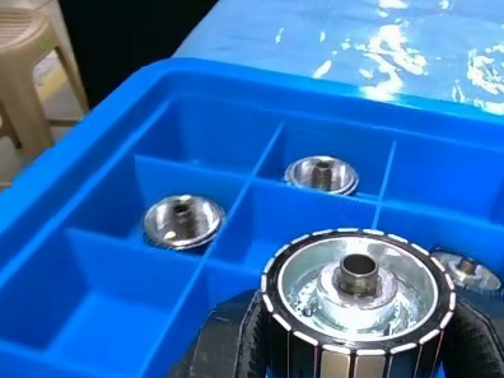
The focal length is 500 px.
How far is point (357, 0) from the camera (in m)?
0.49
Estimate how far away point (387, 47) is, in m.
0.41
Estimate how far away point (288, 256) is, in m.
0.10
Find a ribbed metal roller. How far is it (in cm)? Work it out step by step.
Position in the image: (358, 301)
Opposite edges: (269, 328), (444, 328)
Size in the image = 444 - 269 = 175 px
Actual size ≈ 2.9 cm
Depth = focal length * actual size / size in the image = 500 * 2.9 / 175 = 8.3 cm
